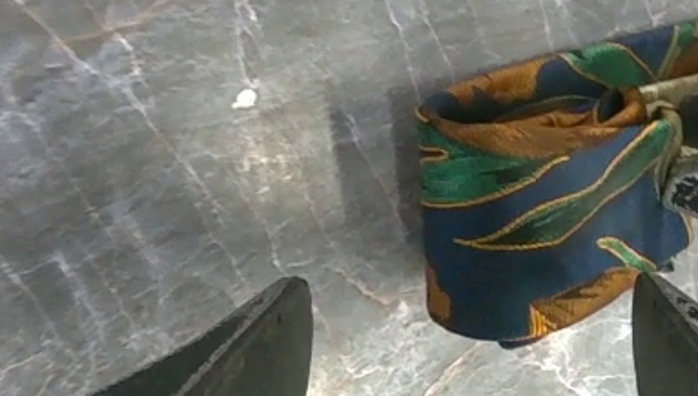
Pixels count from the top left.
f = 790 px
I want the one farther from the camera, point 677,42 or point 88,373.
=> point 677,42
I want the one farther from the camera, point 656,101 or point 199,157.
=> point 656,101
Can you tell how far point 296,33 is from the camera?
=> 0.164 meters
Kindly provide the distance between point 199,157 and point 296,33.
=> 0.032 meters
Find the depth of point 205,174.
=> 0.160 meters
